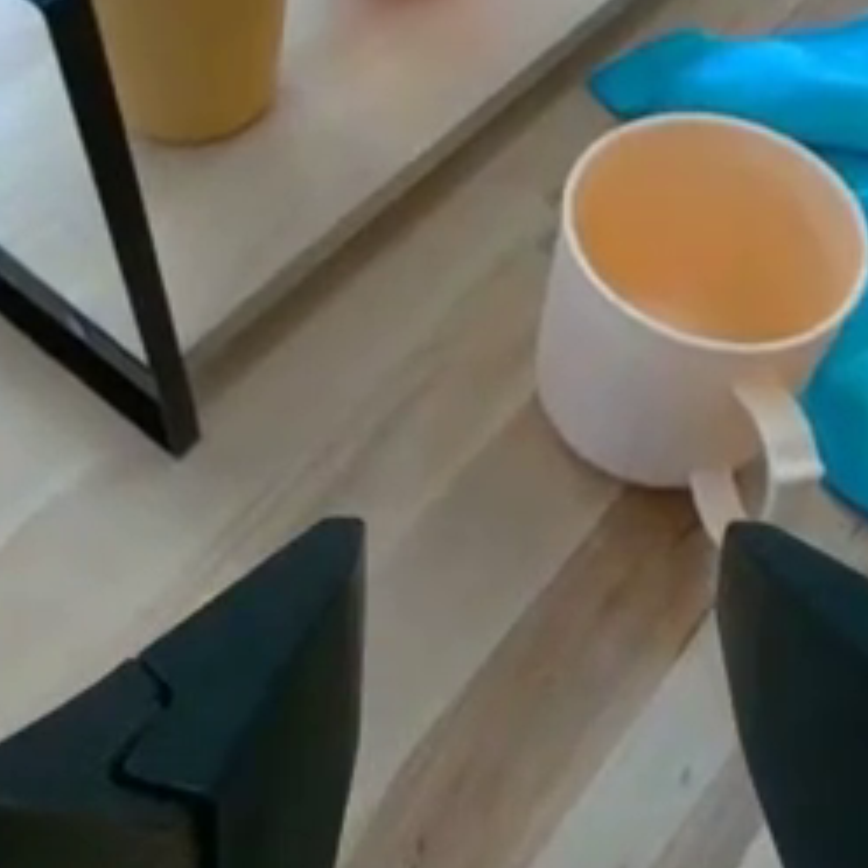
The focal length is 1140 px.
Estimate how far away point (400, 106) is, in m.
0.394
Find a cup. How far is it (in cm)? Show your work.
Position in the image: (712, 253)
Opposite edges: (655, 486), (744, 122)
Span in the image = √((744 − 655)² + (486 − 122)²) = 375 px
Real span ≈ 11.3 cm
Depth = focal length × real span ÷ span in the image = 1140 × 11.3 ÷ 375 = 34.4 cm
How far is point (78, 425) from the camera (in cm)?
36.7
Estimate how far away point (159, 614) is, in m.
0.334
